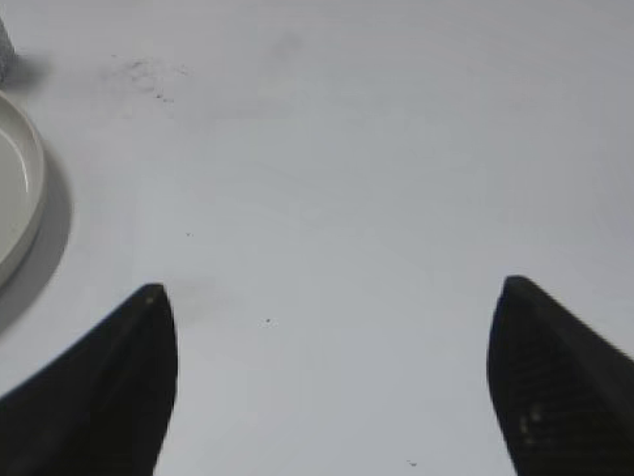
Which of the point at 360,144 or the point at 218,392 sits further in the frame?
the point at 360,144

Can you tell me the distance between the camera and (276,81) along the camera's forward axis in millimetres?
467

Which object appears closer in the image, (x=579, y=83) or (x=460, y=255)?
(x=460, y=255)

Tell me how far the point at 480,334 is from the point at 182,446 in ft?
0.551

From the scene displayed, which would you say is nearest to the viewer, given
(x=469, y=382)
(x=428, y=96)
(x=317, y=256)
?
(x=469, y=382)

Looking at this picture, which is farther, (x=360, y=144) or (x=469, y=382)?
(x=360, y=144)

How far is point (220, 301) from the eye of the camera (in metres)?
0.375

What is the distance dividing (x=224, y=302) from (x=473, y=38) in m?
0.283

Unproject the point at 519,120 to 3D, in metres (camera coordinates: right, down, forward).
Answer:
(0.141, -0.082, 0.439)

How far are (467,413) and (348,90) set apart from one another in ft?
0.788

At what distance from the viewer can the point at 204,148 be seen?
1.430 feet

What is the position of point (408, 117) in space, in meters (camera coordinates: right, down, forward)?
(0.064, -0.085, 0.445)

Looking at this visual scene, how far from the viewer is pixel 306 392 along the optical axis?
13.58 inches

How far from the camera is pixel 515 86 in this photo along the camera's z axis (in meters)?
0.457

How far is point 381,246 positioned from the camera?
1.278 feet

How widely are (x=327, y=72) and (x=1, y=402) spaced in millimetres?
415

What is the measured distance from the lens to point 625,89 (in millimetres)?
454

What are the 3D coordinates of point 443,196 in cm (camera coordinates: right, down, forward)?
(8.1, -2.6, 40.8)

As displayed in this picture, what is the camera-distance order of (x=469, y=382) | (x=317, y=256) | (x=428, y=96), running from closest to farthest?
(x=469, y=382)
(x=317, y=256)
(x=428, y=96)

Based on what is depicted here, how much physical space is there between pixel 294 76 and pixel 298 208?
0.118 meters

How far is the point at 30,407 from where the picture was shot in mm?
81

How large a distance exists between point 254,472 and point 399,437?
0.242 feet

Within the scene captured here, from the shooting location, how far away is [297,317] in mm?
368
